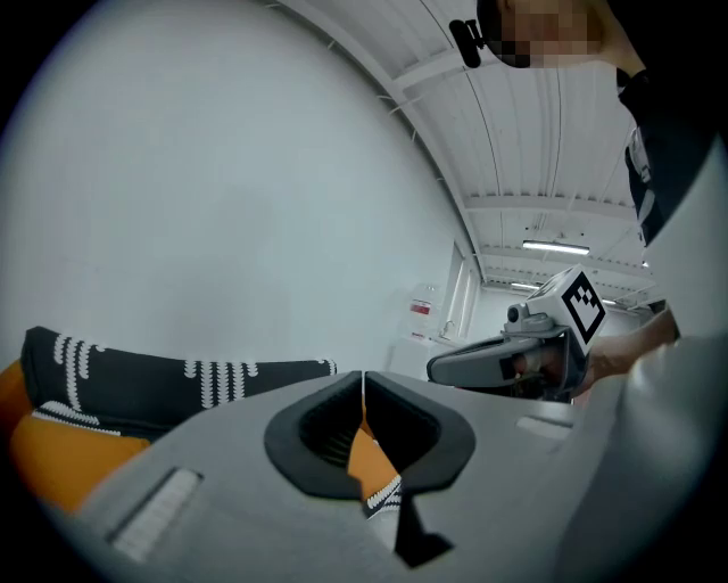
### Pixel x=251, y=285 closer than 1 metre to the lens?
[A] No [B] Yes
[B] Yes

### Pixel x=251, y=285 and pixel x=432, y=339: distance?
[A] 5.87 metres [B] 1.37 metres [C] 2.83 metres
[B] 1.37 metres

### quick check: pixel x=329, y=274 or pixel x=518, y=262 closer to cam?
[A] pixel x=518, y=262 [B] pixel x=329, y=274
[B] pixel x=329, y=274

